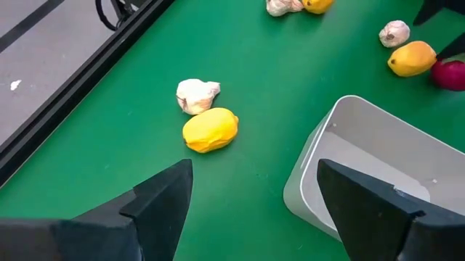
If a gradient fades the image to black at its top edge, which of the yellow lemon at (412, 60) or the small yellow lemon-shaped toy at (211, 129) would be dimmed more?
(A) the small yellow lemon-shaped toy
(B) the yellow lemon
(B) the yellow lemon
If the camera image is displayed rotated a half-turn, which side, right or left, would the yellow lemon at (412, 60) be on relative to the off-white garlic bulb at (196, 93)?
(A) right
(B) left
(B) left
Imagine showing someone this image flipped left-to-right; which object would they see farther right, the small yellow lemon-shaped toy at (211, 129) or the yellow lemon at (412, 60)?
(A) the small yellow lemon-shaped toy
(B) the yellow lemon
(A) the small yellow lemon-shaped toy
